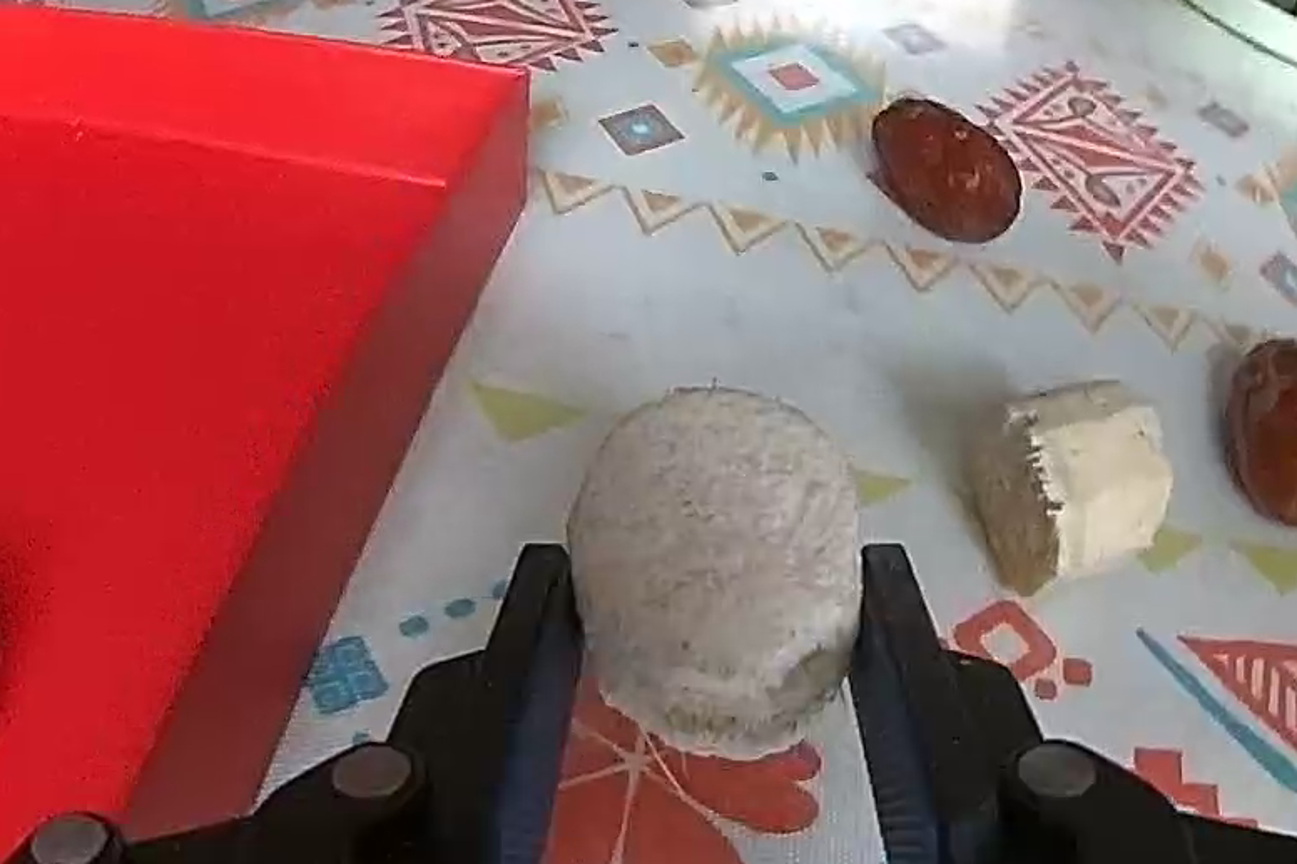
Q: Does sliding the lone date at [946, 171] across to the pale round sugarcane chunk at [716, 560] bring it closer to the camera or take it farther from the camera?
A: Closer
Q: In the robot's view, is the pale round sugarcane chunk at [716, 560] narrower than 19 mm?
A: Nope
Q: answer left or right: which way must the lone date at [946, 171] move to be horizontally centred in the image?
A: Left
